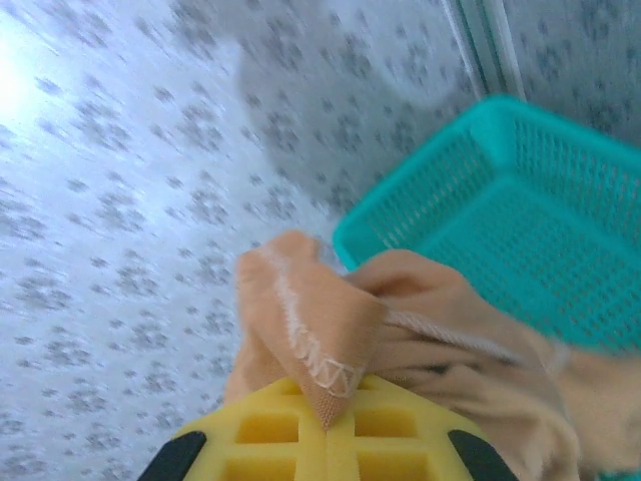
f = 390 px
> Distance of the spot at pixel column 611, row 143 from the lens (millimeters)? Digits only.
341
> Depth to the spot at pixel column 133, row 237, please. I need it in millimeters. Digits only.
409
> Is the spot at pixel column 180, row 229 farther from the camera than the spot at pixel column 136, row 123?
Yes.
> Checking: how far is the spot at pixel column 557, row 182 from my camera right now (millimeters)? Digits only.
429
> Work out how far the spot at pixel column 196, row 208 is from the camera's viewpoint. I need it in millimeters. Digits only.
426
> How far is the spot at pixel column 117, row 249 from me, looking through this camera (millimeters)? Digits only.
406
